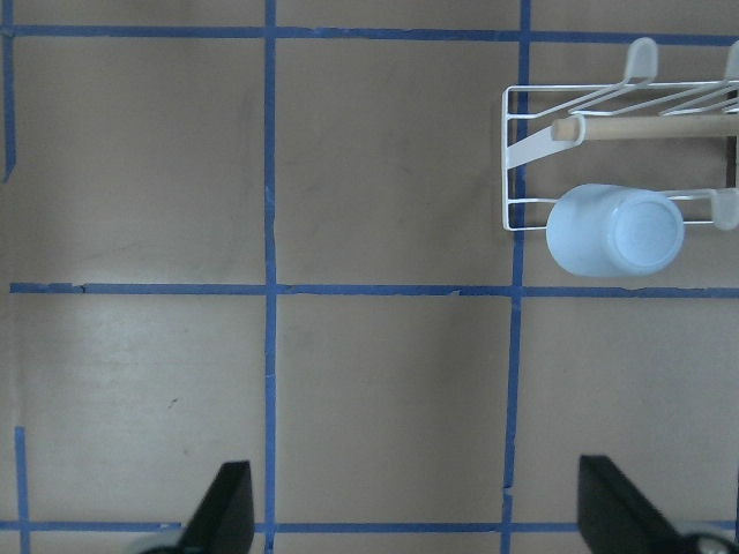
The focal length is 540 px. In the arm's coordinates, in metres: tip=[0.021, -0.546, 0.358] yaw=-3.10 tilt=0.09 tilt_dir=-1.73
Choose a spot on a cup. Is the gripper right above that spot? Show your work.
Cup: pixel (606, 230)
Spot straight below the gripper: (379, 328)
Gap right in the picture ≈ 0.151 m
Gap up in the picture ≈ 0.081 m
Picture right, in the arm's axes = (cos(yaw), sin(yaw)) = (cos(-3.10), sin(-3.10)) = (-0.999, -0.042)
Picture up, in the arm's axes = (-sin(yaw), cos(yaw)) = (0.042, -0.999)
Move = gap right × picture right + gap up × picture up = 0.151 × (-0.999, -0.042) + 0.081 × (0.042, -0.999) = (-0.147, -0.087) m
New position = tip + move = (0.021, -0.546) + (-0.147, -0.087) = (-0.126, -0.633) m
Length of the move = √((-0.147)² + (-0.087)²) = 0.171 m
Lined up (within 0.02 m)? 0.171 ≥ 0.02, so no
